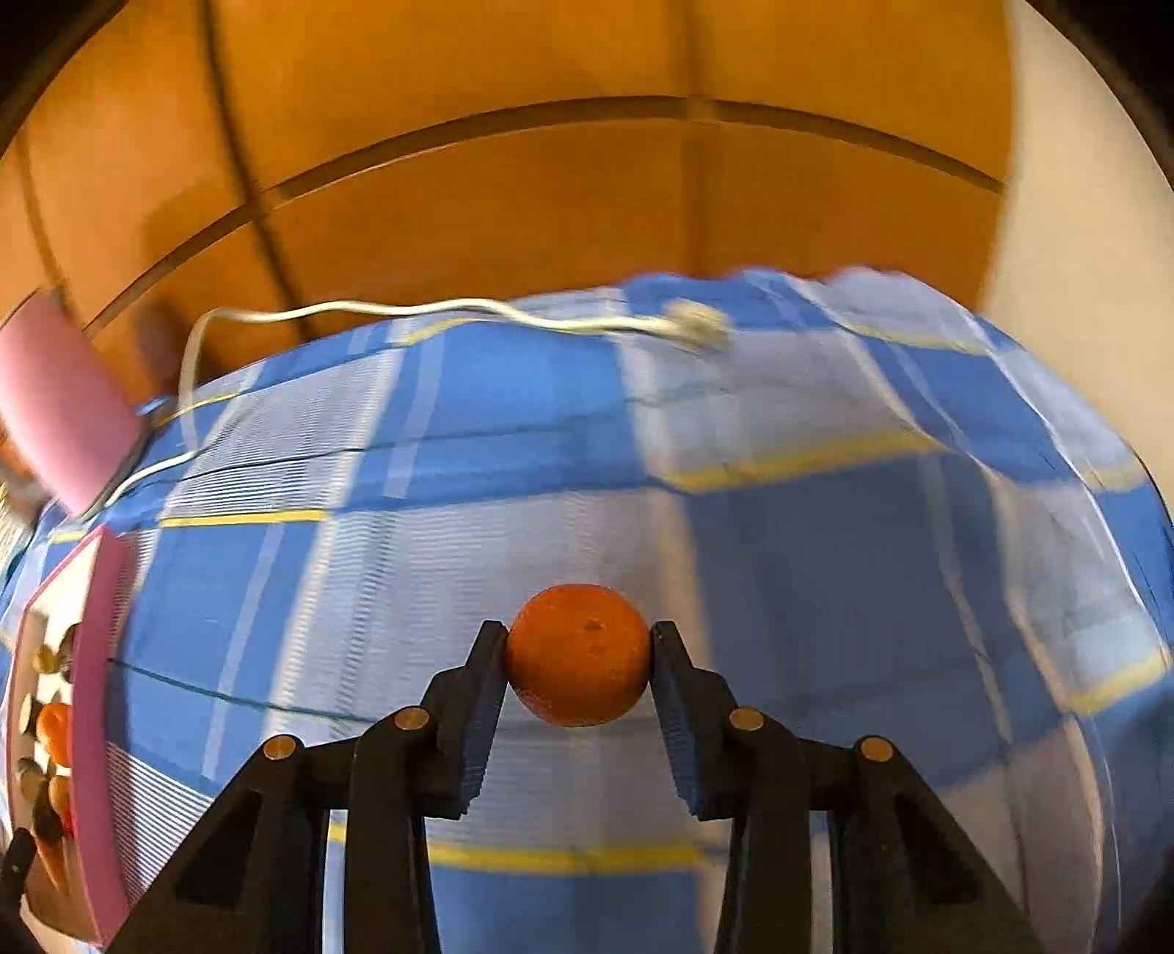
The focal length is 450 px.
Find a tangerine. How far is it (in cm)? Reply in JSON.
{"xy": [577, 647], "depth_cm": 9.8}
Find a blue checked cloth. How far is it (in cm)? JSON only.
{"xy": [874, 518], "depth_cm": 17.2}
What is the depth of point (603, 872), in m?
0.109
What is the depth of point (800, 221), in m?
0.302
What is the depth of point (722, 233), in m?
0.318
